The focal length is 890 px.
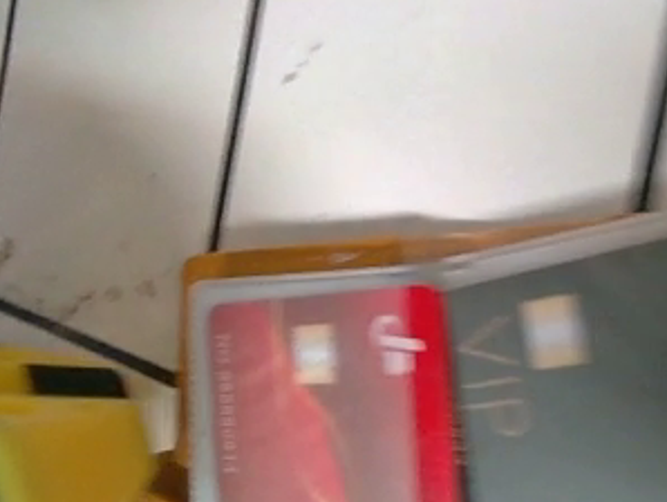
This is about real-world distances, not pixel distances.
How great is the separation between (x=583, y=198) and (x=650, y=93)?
0.021 metres

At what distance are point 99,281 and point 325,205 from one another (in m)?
0.078

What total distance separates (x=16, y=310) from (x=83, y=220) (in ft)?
0.130

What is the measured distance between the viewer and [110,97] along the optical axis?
238mm

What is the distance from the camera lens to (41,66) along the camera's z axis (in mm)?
259

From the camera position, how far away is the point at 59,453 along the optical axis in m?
0.164

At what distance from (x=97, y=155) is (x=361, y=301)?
10.9 cm

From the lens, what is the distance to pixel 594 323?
0.136 metres

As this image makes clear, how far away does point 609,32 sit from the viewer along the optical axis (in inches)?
5.82

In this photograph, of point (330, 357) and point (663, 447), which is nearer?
point (663, 447)

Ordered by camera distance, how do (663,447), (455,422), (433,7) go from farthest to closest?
(433,7), (455,422), (663,447)

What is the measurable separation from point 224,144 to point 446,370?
8.6cm

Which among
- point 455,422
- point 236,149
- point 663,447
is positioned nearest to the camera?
point 663,447

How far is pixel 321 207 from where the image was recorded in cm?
18.9

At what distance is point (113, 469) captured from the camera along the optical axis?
0.175 metres

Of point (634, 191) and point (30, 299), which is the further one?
point (30, 299)

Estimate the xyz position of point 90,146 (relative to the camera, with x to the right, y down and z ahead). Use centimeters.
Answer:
(-6.3, -2.7, 24.2)

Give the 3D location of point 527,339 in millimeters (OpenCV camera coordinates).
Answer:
(32, 15, 143)

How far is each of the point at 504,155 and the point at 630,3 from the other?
0.113ft

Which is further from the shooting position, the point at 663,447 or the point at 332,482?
the point at 332,482

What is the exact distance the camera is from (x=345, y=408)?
0.527 feet

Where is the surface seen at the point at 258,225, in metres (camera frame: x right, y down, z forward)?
(-0.016, -0.006, 0.201)

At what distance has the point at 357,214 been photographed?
18.2cm
